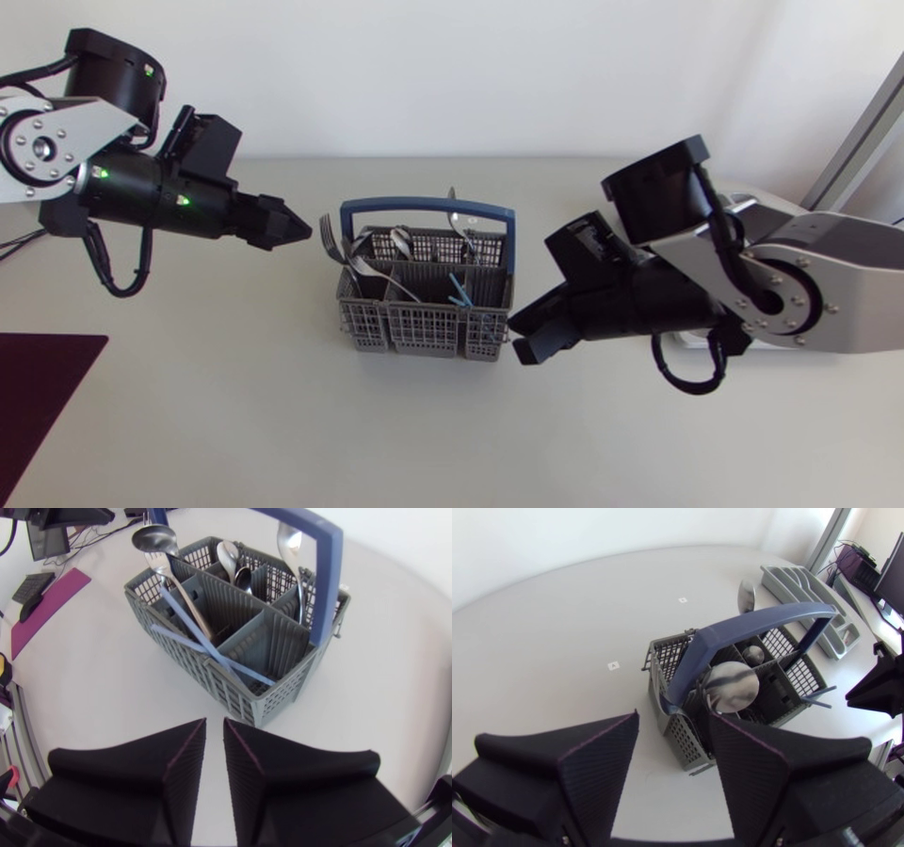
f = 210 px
- Estimate the real-world distance between the basket at (686, 739) and the spot at (544, 646). In centimeters, please. Answer in a sentence.
- From the basket at (686, 739) to the spot at (544, 646) it is 31.2 cm.
- Estimate the real-world distance between the spot at (511, 589) and the spot at (509, 591). In centimeters, please. Answer in a sentence.
- From the spot at (511, 589) to the spot at (509, 591) it is 0.9 cm.
- Estimate the real-world distance between the spot at (580, 656) and the spot at (754, 658). In centimeters, please. Answer in a sentence.
- From the spot at (580, 656) to the spot at (754, 658) it is 28.6 cm.
- Estimate the real-world distance between the spot at (819, 561) and the spot at (820, 653). In centimeters, please. Answer in a sentence.
- From the spot at (819, 561) to the spot at (820, 653) it is 60.6 cm.
